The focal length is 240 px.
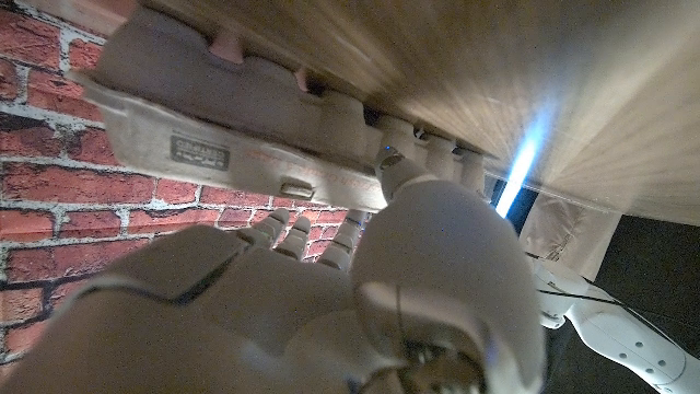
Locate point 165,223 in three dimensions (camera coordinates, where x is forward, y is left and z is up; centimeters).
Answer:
(58.2, 45.2, -4.0)

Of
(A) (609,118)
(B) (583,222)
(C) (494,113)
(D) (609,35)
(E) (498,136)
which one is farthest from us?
(B) (583,222)

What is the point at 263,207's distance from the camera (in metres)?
0.760

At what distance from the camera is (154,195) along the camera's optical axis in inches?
21.30

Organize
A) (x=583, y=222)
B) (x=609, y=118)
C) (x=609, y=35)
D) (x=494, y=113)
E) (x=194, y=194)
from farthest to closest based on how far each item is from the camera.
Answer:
1. (x=583, y=222)
2. (x=194, y=194)
3. (x=494, y=113)
4. (x=609, y=118)
5. (x=609, y=35)

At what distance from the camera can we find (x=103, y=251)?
19.91 inches

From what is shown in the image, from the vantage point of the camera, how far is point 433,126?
0.491 feet

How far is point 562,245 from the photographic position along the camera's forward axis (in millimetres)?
1092

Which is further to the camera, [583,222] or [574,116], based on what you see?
[583,222]

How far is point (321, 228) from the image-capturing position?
3.404 feet

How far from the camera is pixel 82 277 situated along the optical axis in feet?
1.618

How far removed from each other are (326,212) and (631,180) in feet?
3.091

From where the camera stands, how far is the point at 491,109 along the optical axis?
8.6 cm

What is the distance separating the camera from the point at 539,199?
3.760ft

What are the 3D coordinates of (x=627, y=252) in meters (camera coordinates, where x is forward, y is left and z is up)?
(0.993, -1.114, -0.176)

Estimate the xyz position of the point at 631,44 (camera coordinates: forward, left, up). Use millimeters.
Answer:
(34, -39, 21)

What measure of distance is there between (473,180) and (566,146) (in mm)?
87

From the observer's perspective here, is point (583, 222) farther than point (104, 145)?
Yes

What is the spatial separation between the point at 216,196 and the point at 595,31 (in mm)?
734

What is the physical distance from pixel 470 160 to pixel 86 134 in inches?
24.72

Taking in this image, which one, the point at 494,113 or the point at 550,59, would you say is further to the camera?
the point at 494,113

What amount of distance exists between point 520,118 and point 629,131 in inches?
1.09

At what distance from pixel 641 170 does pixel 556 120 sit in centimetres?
5.7
